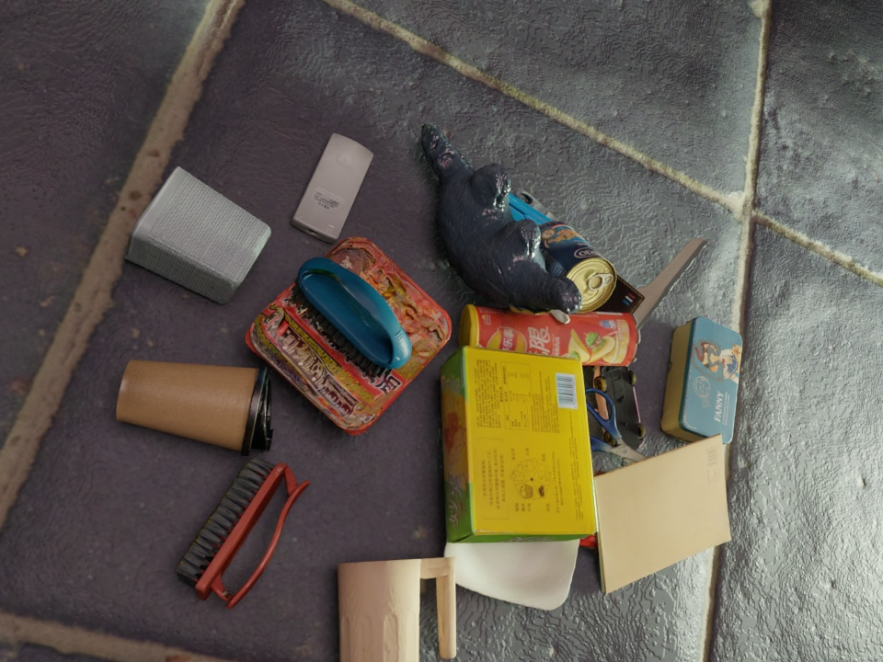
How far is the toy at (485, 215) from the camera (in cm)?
100.9
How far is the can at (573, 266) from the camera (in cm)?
104.9
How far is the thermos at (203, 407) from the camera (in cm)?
83.5
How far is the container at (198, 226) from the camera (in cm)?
87.9
